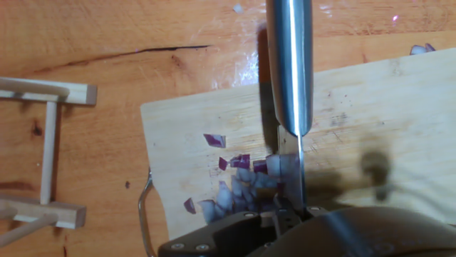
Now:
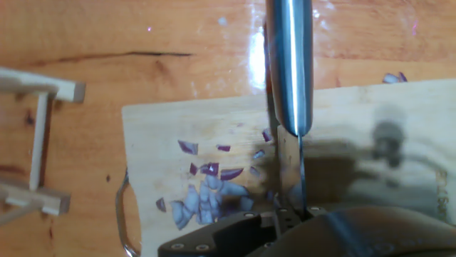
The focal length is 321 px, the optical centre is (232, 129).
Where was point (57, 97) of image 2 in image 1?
[68, 100]
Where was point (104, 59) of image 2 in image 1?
[116, 58]
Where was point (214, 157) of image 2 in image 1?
[244, 148]
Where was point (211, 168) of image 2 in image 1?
[242, 161]
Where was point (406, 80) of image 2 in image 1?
[434, 49]
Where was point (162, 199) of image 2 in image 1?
[190, 200]
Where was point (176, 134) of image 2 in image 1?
[200, 128]
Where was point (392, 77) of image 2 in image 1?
[420, 48]
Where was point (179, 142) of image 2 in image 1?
[205, 136]
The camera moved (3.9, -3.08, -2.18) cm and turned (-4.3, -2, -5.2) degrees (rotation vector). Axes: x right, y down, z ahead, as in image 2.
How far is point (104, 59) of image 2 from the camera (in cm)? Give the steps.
Same point in image 1: (116, 58)
Lens distortion: small
With the camera's turn undone = (116, 58) rotated by (4.3, 2, 5.2) degrees = (134, 23)
Shift in y = 23 - 59 = -36 px
Pixels from centre = 23 - 129 = -106 px
Depth = (focal length * move down - pixels from centre * move ahead) / shift = (321 * (-3.08) - (-106) * (-2.18)) / (-36) = (-988.68 - 231.08) / (-36) = -1219.76 / (-36) = 33.9 cm
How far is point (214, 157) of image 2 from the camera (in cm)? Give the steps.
Same point in image 1: (244, 148)
Lens distortion: small
With the camera's turn undone = (244, 148) rotated by (4.3, 2, 5.2) degrees = (255, 125)
Shift in x = 255 - 214 = 41 px
Pixels from centre = 255 - 232 = 23 px
Depth = (focal length * move right - pixels from centre * move ahead) / shift = (321 * 3.9 - 23 * (-2.18)) / 41 = (1251.9 - (-50.14)) / 41 = 1302.04 / 41 = 31.8 cm
